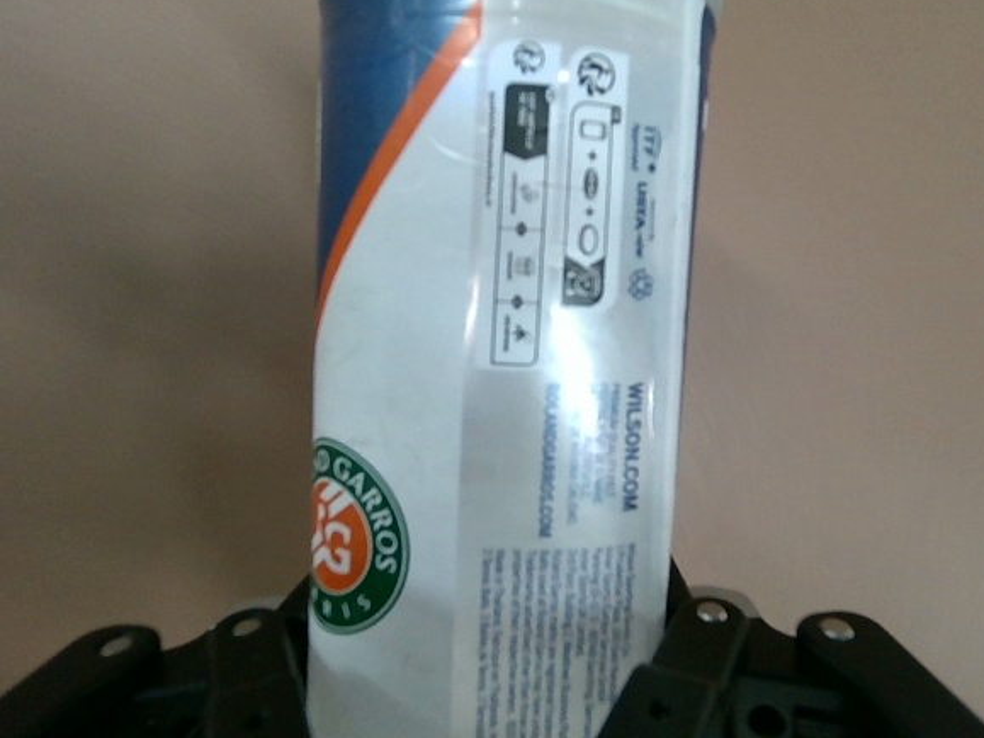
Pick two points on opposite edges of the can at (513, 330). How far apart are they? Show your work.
True size: about 6.0 cm
Edge pixels: (316, 327), (684, 333)
Size in the image = sqrt((684 - 316)^2 + (333 - 327)^2) = 368 px
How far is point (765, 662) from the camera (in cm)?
10.8
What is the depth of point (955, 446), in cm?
24.6
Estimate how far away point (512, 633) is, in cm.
10.1
